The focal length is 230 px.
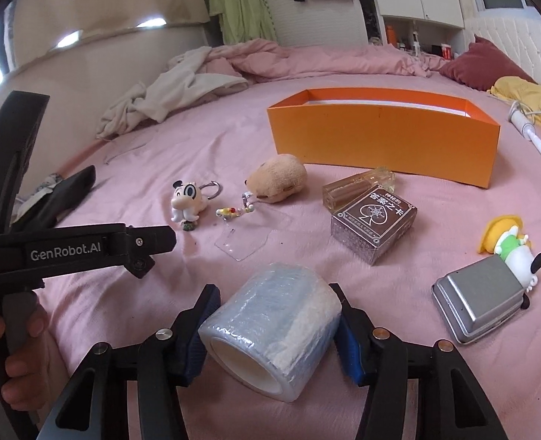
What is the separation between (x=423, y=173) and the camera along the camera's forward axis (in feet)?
0.60

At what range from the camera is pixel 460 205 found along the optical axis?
15.0 centimetres

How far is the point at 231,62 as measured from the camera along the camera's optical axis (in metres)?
0.97

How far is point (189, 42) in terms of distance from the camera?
48.66 inches

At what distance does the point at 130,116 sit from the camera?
0.78 metres

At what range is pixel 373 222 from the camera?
13.9 centimetres

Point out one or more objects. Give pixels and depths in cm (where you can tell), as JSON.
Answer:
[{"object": "silver tin", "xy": [480, 301]}, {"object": "small dog toy", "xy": [514, 252]}, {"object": "clear amber bottle", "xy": [357, 189]}, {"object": "brown card box", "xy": [376, 226], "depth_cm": 13.6}]

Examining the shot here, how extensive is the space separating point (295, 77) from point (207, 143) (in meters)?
0.79

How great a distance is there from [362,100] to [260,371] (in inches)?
12.96

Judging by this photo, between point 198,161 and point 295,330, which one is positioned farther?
point 198,161

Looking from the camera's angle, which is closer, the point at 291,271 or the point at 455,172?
the point at 291,271

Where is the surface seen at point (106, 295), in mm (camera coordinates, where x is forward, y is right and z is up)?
(150, -138, -61)

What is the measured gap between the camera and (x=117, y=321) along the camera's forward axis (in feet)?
0.42

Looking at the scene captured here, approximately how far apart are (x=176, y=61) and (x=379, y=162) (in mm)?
1255

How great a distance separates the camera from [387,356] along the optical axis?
0.06m

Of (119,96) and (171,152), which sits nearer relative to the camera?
(171,152)

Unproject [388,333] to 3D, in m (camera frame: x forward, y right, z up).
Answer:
(0.071, 0.044, -0.042)

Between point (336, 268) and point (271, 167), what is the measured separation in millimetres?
100
